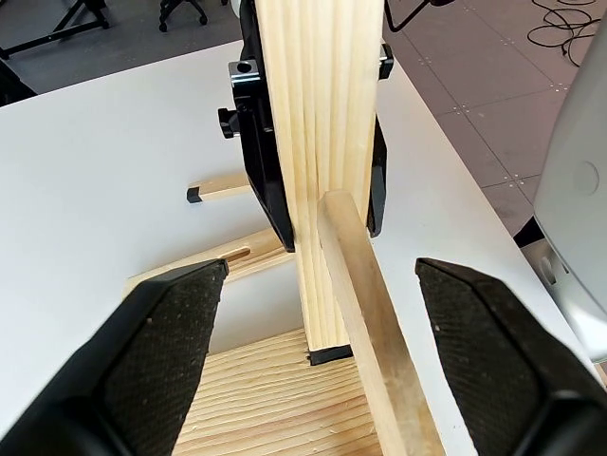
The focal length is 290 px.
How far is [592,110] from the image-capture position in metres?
0.15

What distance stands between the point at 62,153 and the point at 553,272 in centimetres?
61.2

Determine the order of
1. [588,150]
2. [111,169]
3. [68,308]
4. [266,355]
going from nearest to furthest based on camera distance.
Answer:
[588,150] → [266,355] → [68,308] → [111,169]

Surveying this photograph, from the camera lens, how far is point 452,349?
7.5 cm

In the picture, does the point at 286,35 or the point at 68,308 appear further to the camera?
the point at 68,308

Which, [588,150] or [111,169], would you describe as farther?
[111,169]

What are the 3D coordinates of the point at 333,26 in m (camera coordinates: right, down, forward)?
(0.006, -0.069, 0.090)

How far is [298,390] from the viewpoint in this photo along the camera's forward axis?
0.20m

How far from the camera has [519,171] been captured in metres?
1.15

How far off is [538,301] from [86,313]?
1.321 feet

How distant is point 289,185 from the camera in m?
0.12

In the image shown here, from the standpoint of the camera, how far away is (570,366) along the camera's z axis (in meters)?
0.05

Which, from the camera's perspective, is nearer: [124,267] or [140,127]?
[124,267]

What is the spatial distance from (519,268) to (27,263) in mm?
502

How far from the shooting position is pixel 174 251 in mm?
302

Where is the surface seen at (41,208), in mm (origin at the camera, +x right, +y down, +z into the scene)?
(-347, -50, 365)

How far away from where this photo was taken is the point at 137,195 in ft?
1.16

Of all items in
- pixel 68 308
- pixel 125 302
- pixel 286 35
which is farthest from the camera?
pixel 68 308

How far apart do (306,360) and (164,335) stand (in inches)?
6.38

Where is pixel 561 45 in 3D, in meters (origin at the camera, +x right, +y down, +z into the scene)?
(1.327, -1.086, 1.511)

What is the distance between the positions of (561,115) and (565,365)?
7.93 inches

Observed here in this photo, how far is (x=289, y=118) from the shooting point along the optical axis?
0.10 meters

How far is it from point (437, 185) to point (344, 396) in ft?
0.74
